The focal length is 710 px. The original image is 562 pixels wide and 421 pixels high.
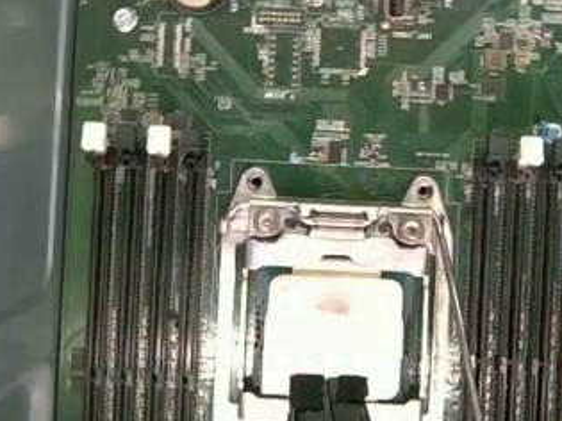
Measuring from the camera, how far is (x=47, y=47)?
21.7cm

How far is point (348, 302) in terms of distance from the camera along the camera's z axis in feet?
0.751

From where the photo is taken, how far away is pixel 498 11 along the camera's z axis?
22.7 cm

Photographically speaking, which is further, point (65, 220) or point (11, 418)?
point (65, 220)

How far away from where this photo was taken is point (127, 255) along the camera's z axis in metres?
0.235

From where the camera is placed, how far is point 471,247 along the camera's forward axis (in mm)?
232

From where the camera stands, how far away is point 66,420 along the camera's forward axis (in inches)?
9.56

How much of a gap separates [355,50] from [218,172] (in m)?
0.061

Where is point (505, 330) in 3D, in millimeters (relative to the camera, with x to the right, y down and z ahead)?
(73, 39, 234)

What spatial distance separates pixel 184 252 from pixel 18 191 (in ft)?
0.186

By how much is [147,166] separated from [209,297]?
0.156 ft

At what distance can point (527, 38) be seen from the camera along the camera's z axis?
0.747ft

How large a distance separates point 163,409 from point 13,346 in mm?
56

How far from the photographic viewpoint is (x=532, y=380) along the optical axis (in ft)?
0.770

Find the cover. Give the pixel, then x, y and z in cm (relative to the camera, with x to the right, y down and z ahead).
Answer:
(329, 225), at (1.5, 0.4, 22.9)

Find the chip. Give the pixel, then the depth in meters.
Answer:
[329, 325], 0.230 meters

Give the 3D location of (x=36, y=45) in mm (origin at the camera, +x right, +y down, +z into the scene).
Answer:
(-74, -50, 209)
